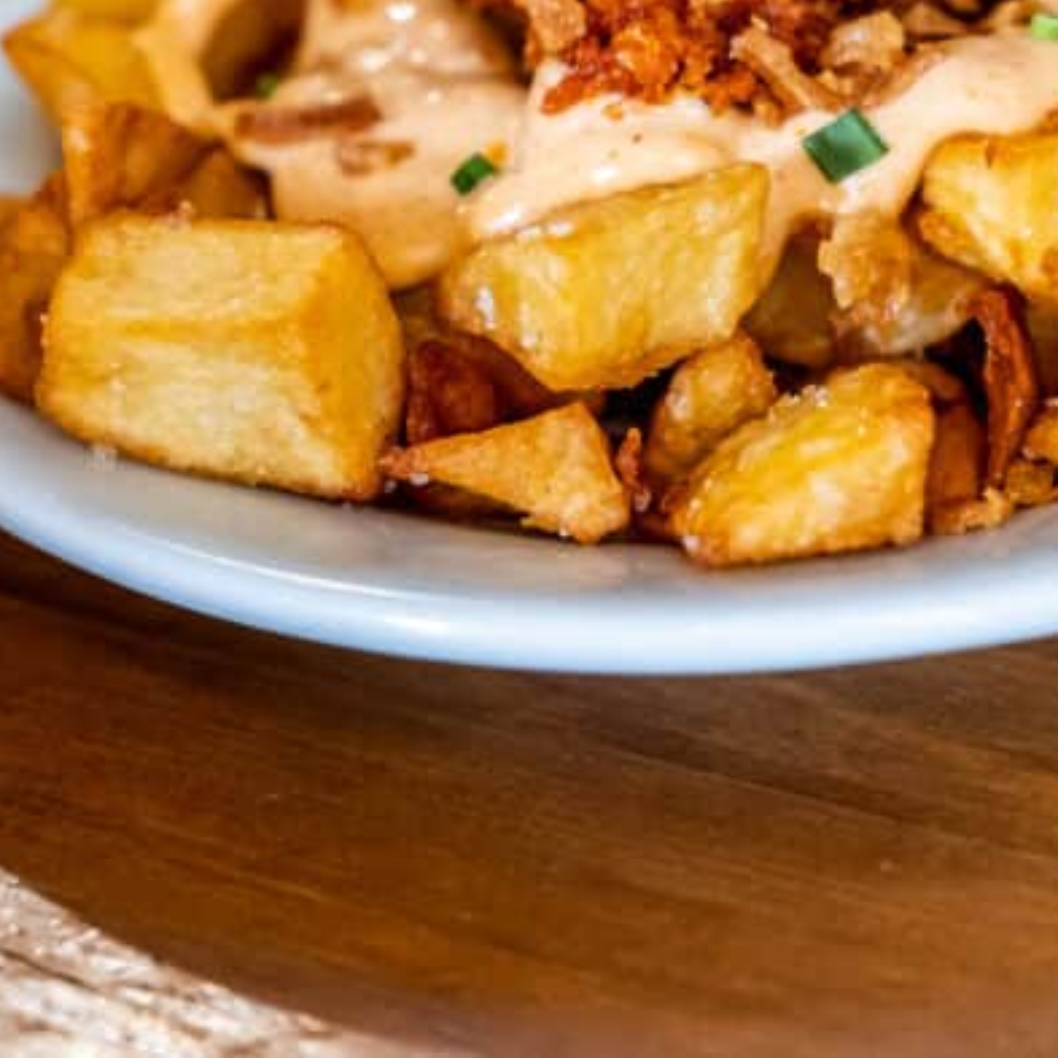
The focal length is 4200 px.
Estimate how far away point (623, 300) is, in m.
0.443
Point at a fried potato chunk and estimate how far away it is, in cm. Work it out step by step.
Location: (227, 351)
Edge pixels: (47, 316), (402, 389)
Span in pixels = √((402 − 47)² + (389 − 316)²) = 362 px
True span ≈ 3.8 cm
Distance = focal length × true span / span in pixels = 4200 × 3.8 / 362 = 44.1 cm
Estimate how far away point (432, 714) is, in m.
0.437
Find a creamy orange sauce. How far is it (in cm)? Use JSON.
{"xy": [593, 144], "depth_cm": 46.5}
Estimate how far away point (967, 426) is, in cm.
44.7
